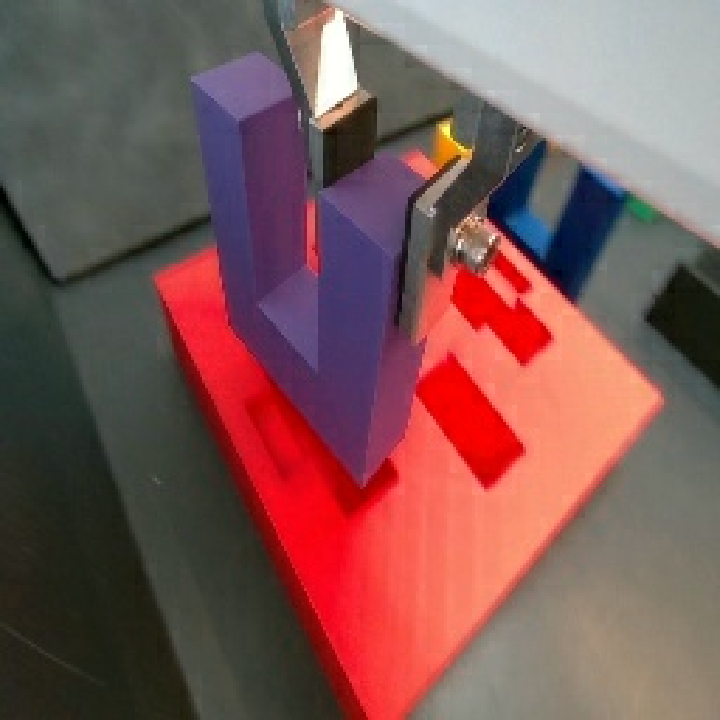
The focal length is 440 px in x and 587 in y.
For this image, determine the depth of the spot at pixel [257, 628].

From where the picture was taken, the spot at pixel [257, 628] is about 23.5 centimetres away.

Depth of the spot at pixel [490, 561] from the viewer?

Seen from the camera, the spot at pixel [490, 561] lies at a depth of 21.1 centimetres.

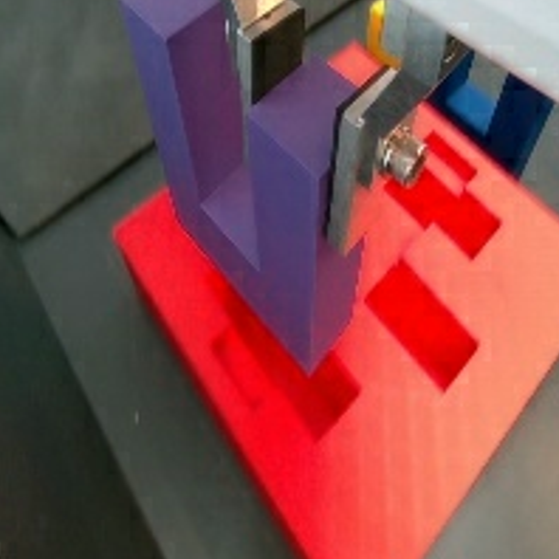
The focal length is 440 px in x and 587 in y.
For this image, determine the depth of the spot at pixel [278, 396].

From where the picture was taken, the spot at pixel [278, 396] is about 24.4 centimetres away.

Depth of the spot at pixel [153, 391] from the viewer?

Seen from the camera, the spot at pixel [153, 391] lies at a depth of 30.2 centimetres.

